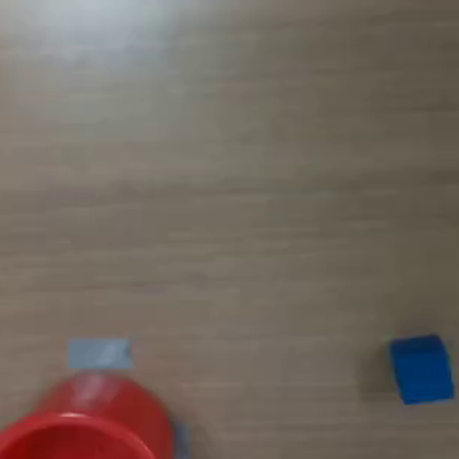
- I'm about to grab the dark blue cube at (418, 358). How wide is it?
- To fit around the dark blue cube at (418, 358), the fingers should spread 1.1 inches.
